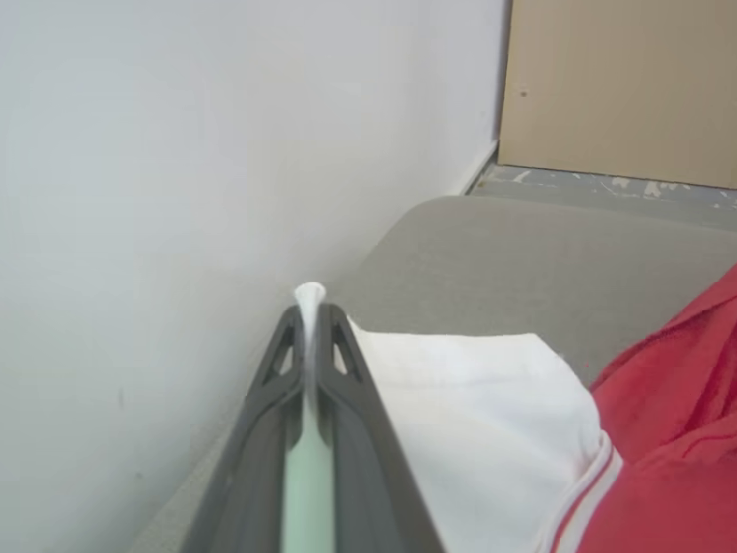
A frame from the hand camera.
**Depth of point <195, 235> from the viewer?
[A] 42.4 centimetres
[B] 23.0 centimetres**
A

**Would you say the tan wood panel @ <687, 76> lies more than 58 centimetres from where the camera is?
[A] No
[B] Yes**
B

**Give an estimate of the distance between point <128, 175> and the tan wood panel @ <687, 76>.
[A] 129.9 centimetres
[B] 61.0 centimetres
[C] 89.0 centimetres**
A

**What distance is there between point <195, 235> and the pale wall @ <2, 190>?
[A] 17.7 centimetres
[B] 62.1 centimetres
[C] 33.2 centimetres**
A

**What's the depth of point <141, 277> in this frame?
[A] 37.4 centimetres
[B] 64.9 centimetres**
A

